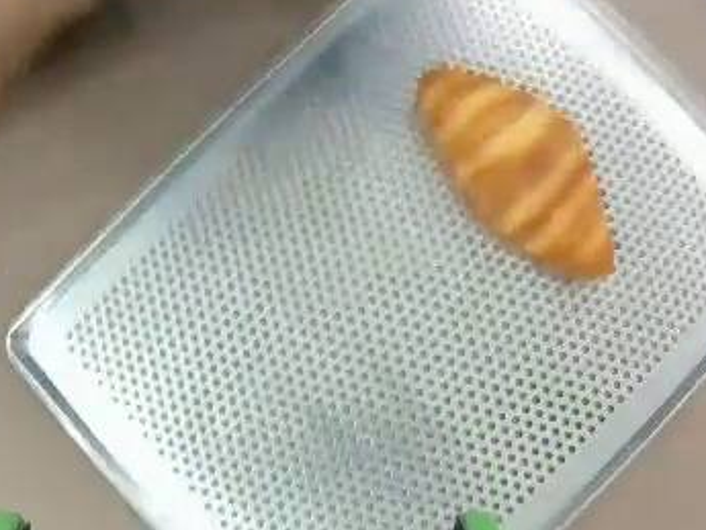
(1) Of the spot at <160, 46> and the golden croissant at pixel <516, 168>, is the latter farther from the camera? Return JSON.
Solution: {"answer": false}
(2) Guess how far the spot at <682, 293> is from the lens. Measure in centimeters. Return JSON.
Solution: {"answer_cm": 41.7}
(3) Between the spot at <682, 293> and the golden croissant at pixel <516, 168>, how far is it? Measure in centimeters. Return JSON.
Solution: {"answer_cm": 13.5}
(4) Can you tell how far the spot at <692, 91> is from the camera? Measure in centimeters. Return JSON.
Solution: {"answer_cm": 43.3}
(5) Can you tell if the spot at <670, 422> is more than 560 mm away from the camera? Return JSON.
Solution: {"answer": false}
